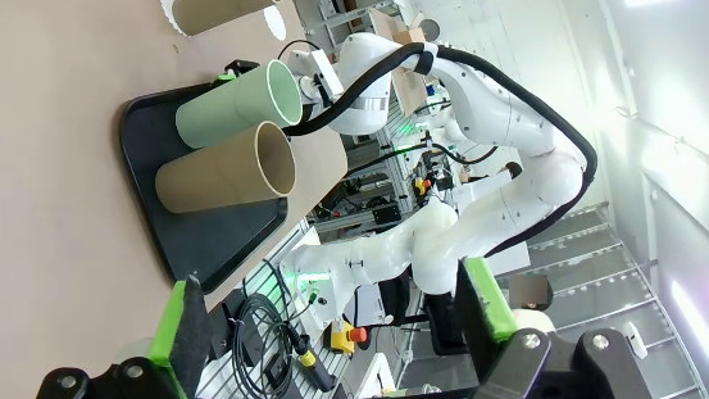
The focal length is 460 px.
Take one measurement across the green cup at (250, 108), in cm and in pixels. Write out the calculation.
Real span ~ 17.3 cm
Edges: (184, 141), (297, 85)
Apparent span = sqrt((297 - 184)**2 + (141 - 85)**2) = 126 px
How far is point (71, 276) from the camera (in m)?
0.412
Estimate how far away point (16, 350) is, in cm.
32.9
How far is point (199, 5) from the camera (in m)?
0.666
